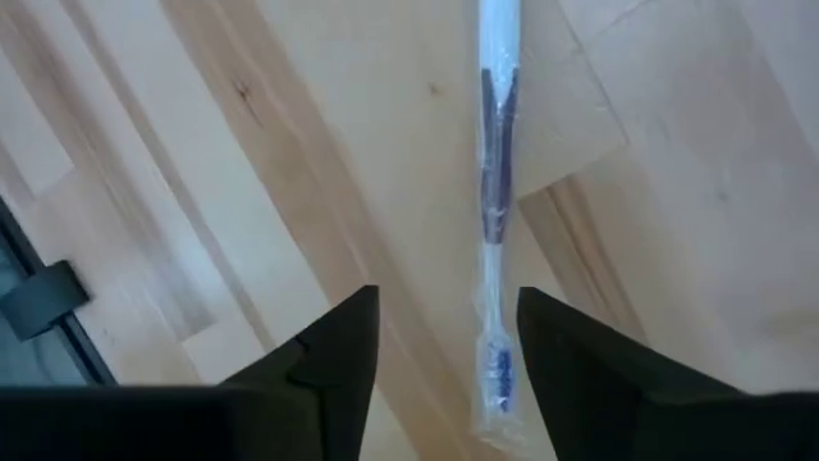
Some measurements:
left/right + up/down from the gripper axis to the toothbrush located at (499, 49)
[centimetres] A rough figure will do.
2 cm right, 6 cm up

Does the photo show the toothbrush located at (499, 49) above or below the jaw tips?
Above

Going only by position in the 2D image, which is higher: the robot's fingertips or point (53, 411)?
The robot's fingertips

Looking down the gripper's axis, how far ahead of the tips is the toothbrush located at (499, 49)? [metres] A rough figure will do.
About 0.06 m

